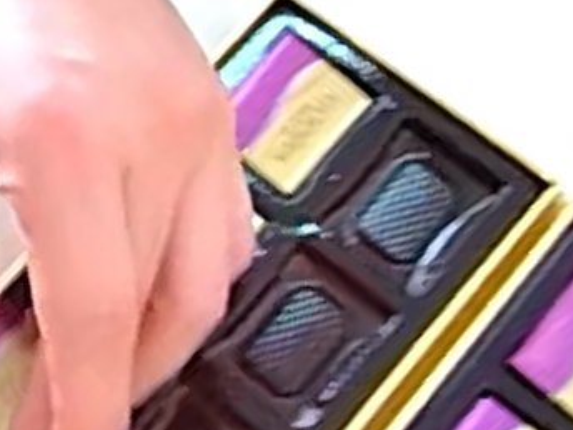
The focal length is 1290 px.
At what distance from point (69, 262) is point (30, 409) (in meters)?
0.054

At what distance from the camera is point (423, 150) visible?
0.368 m

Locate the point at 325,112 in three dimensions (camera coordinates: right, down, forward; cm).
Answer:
(1.1, -2.9, 36.9)

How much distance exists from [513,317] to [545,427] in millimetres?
30

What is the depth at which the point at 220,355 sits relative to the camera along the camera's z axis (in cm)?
34.6

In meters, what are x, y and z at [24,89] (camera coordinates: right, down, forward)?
(-0.051, -0.024, 0.247)

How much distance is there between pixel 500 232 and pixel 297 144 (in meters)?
0.061

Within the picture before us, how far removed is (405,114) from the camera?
1.215ft

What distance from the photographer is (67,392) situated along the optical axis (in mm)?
254

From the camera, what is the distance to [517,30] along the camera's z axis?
0.430 metres

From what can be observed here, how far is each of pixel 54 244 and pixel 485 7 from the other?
22.8cm

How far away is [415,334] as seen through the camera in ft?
1.149

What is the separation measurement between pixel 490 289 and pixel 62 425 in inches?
5.55

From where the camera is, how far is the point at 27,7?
10.19 inches

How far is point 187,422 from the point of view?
339 mm

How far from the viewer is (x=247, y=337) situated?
349 millimetres

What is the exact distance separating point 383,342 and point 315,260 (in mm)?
29

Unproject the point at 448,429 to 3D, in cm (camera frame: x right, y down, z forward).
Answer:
(4.2, 5.6, 34.0)
